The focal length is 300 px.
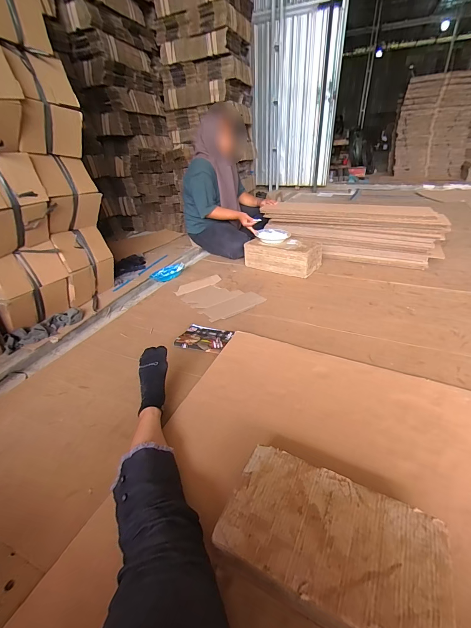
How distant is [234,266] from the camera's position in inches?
69.70

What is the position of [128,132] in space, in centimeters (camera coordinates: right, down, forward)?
(-80.8, -136.3, 223.5)

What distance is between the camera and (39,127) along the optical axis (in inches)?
44.71

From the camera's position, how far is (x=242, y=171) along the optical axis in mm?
2665

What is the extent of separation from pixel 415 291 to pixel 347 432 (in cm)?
92.6

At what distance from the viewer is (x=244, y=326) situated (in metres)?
1.229

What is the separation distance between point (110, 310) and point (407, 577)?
1376 mm

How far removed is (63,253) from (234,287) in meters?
0.798

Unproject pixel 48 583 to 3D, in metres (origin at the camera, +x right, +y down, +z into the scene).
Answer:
(-0.341, 0.493, 0.543)

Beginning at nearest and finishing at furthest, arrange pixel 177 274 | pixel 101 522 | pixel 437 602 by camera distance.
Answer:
pixel 437 602, pixel 101 522, pixel 177 274

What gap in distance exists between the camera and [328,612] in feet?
1.455

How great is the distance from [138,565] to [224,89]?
2.835 meters

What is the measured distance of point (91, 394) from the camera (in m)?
0.944

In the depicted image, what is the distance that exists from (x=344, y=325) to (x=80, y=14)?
2516 millimetres

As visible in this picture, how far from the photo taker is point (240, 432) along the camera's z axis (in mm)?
802

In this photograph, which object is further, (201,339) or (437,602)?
(201,339)

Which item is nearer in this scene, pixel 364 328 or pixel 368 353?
pixel 368 353

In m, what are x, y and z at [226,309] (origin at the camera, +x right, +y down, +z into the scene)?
(-0.043, -0.018, 1.360)

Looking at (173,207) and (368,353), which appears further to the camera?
(173,207)

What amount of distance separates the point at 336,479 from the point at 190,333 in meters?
0.765

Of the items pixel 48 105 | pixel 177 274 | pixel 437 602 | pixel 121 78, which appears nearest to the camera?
pixel 437 602

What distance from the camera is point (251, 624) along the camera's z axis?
50.1 cm

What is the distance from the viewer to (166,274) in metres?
1.694
